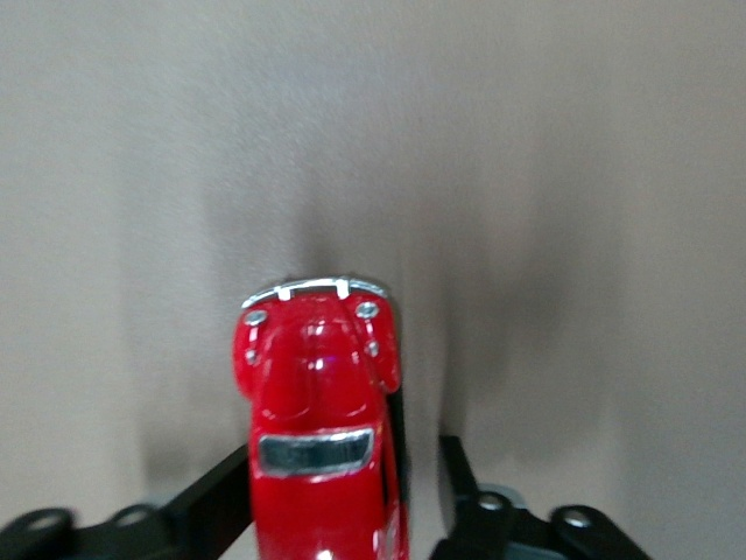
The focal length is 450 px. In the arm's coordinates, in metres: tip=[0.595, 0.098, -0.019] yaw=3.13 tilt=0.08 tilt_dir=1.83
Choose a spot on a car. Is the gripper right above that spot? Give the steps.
Car: pixel (315, 343)
Spot straight below the gripper: (348, 456)
Gap right in the image ≈ -0.007 m
Gap up in the image ≈ 0.052 m
Image right, in the arm's axes = (cos(yaw), sin(yaw)) = (cos(3.13), sin(3.13)) = (-1.000, 0.012)
Image up, in the arm's axes = (-sin(yaw), cos(yaw)) = (-0.012, -1.000)
Move = gap right × image right + gap up × image up = -0.007 × (-1.000, 0.012) + 0.052 × (-0.012, -1.000) = (0.006, -0.052) m
Target = tip + move = (0.595, 0.098) + (0.006, -0.052) = (0.601, 0.046) m
Distance to move = √(0.006² + (-0.052)²) = 0.052 m
Lined up (within 0.02 m)? 0.052 ≥ 0.02, so no
